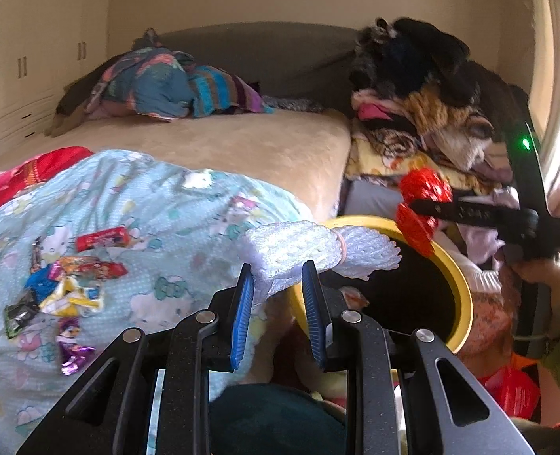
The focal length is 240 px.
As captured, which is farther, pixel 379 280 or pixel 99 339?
pixel 379 280

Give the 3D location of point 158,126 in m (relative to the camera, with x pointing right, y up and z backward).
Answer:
(-0.543, 0.444, -0.925)

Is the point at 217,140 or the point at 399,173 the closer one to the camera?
the point at 217,140

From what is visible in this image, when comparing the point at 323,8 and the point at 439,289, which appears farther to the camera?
the point at 323,8

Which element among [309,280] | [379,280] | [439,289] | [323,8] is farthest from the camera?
[323,8]

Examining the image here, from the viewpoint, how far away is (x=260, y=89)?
1.46m

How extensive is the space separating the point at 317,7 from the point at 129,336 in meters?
1.99

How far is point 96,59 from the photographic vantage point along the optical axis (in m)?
1.73

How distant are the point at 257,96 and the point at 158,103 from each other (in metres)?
0.50

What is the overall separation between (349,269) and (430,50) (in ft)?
3.36

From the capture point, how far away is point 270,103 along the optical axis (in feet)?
4.33

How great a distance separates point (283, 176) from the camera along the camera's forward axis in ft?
1.86

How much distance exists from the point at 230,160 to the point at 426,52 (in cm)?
90.5

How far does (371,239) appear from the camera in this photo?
0.560ft

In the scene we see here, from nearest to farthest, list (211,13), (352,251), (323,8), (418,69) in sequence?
(352,251) → (418,69) → (323,8) → (211,13)

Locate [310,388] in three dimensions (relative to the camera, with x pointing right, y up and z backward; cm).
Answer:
(6.0, -31.1, -39.3)

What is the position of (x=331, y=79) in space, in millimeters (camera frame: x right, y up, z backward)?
(331, 918, -1299)

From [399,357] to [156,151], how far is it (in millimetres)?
798

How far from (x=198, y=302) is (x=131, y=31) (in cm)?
301.7

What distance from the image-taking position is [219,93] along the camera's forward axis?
1.02 meters

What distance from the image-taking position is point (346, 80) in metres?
1.27

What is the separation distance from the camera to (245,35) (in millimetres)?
1316

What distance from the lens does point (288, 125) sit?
972 mm
